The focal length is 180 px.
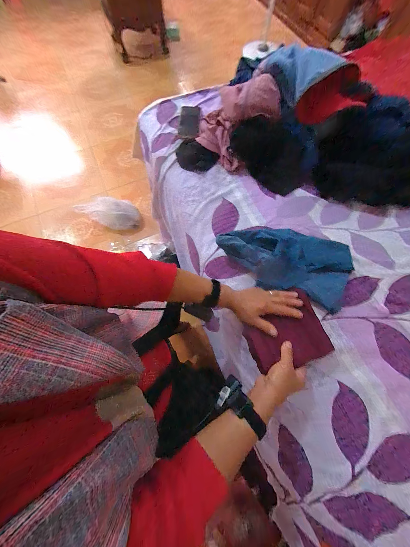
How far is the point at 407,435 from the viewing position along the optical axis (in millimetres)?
376

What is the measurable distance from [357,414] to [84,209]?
4.917 ft

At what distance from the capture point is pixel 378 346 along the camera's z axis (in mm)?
434

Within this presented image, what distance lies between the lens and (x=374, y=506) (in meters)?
0.34

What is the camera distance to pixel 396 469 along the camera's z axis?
1.174 feet

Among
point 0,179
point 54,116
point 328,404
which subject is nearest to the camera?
point 328,404

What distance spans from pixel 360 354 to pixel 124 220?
4.279ft

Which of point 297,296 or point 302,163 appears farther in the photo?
point 302,163

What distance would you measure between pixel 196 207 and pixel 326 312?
455mm

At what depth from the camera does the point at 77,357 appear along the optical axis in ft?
0.62

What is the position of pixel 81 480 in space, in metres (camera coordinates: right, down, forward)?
(-0.109, 0.184, 0.163)

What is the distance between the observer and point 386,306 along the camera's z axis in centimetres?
46.2

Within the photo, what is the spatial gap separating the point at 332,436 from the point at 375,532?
13.5cm

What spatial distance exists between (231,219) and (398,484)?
2.169ft

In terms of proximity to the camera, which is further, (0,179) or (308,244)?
(0,179)

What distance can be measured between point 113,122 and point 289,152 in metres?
1.83

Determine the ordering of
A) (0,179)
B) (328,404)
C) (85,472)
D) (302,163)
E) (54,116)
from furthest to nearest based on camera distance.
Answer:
(54,116)
(0,179)
(302,163)
(328,404)
(85,472)

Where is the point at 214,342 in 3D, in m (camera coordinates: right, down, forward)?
(0.034, 0.245, 0.652)

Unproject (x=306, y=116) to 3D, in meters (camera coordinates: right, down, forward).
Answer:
(0.269, -0.416, 0.488)

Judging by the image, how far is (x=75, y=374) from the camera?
0.18m

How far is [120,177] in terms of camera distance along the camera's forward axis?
1.46 metres

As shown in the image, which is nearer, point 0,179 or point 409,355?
point 409,355

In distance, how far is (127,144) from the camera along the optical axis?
152.1cm
